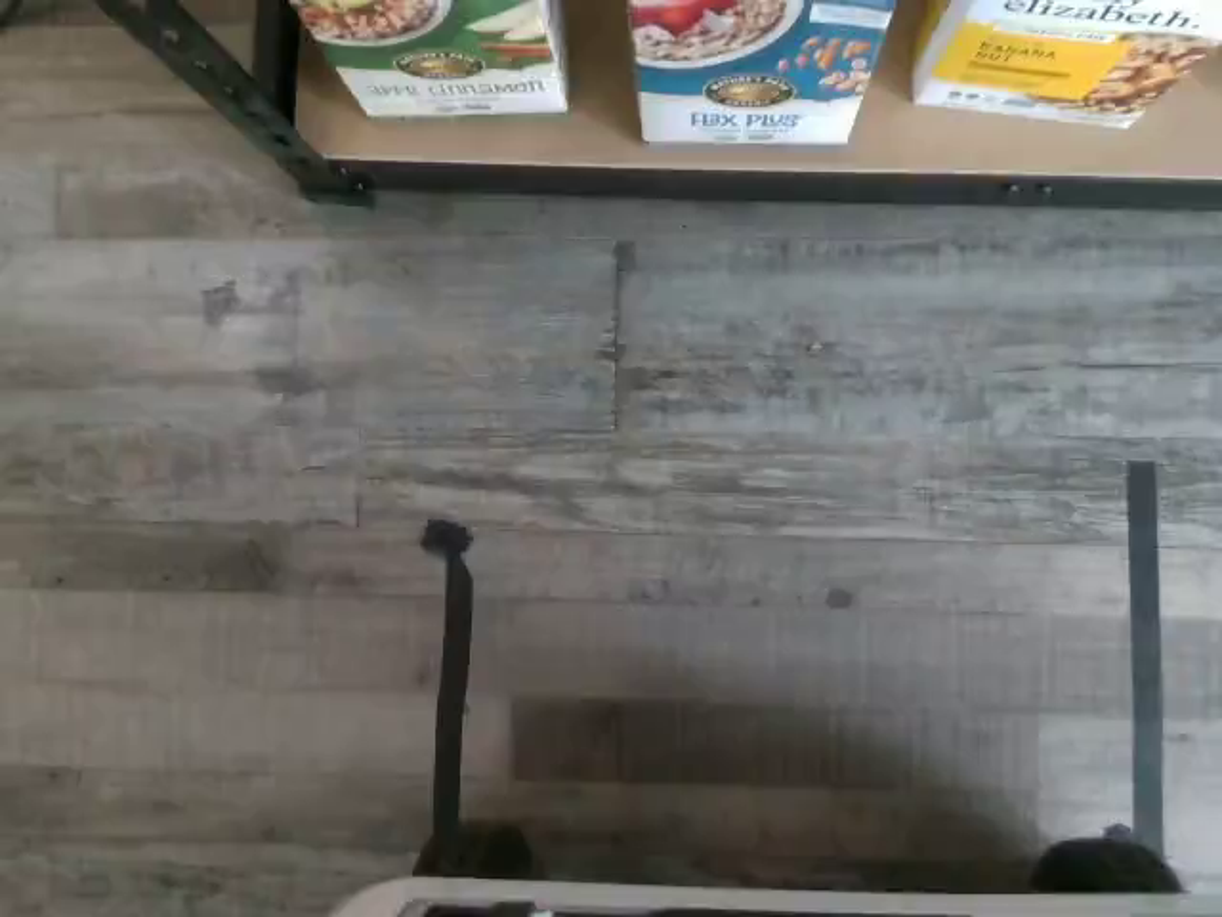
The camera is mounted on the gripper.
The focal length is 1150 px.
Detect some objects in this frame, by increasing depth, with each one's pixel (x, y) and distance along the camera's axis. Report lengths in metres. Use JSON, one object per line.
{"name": "blue cereal box", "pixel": [711, 71], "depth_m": 0.611}
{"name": "yellow cereal box", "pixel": [1095, 62], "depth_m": 0.614}
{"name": "green cereal box", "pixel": [398, 58], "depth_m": 0.630}

